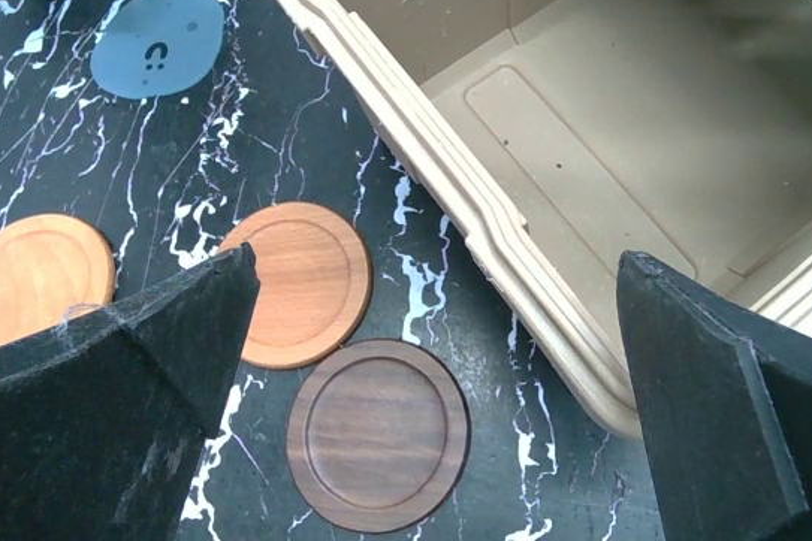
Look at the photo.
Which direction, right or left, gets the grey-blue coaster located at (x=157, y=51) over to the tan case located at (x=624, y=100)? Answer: Right.
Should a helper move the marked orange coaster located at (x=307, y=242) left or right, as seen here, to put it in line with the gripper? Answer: Right.
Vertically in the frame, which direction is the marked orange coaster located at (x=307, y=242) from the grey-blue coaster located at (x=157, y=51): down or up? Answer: Down.
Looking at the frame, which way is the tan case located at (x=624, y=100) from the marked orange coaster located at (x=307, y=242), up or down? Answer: Up.
